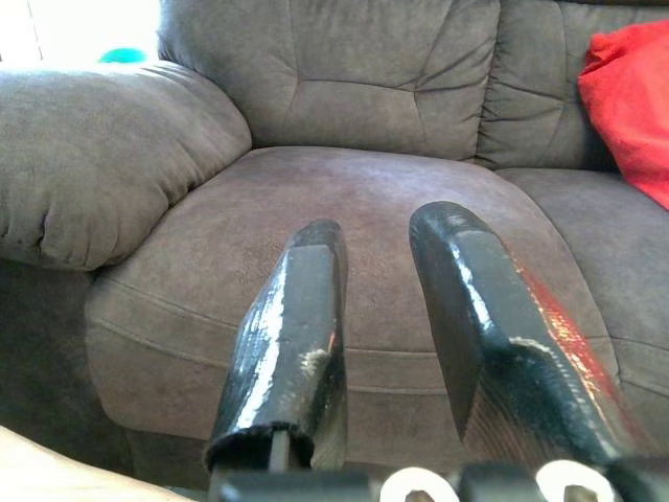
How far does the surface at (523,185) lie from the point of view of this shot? 682 mm.
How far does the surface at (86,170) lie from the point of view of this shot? 366 mm.
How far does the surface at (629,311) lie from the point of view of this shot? 413 mm.
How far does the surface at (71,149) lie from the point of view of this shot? 368 mm.
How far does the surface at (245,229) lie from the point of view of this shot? 438 mm.
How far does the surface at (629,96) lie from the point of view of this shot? 672 mm.
